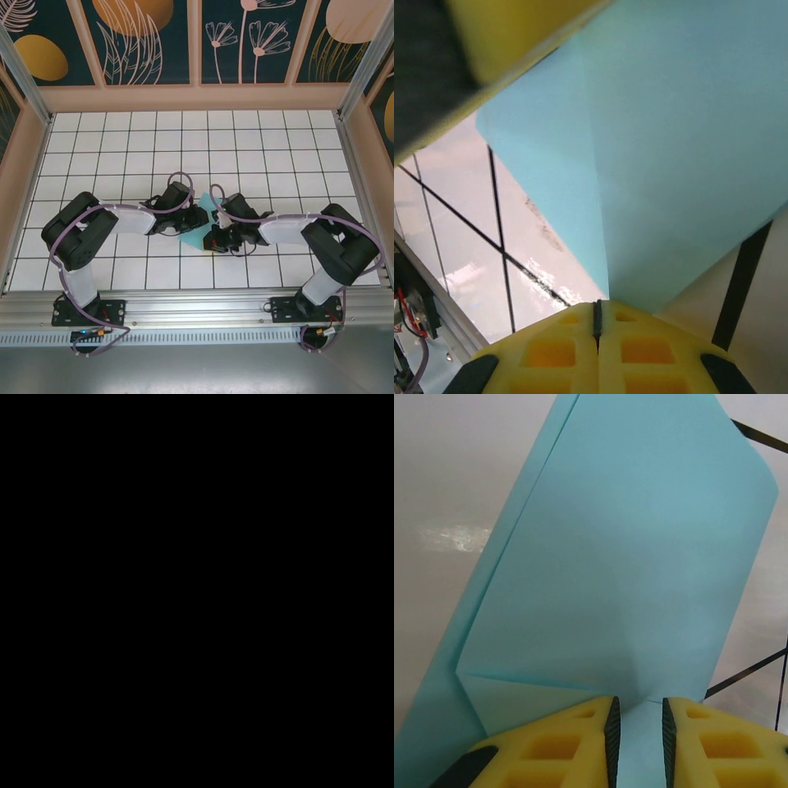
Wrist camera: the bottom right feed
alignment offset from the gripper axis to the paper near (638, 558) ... 0.1 centimeters left, 4.0 centimeters up
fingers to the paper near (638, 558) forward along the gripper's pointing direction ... 1.9 centimeters
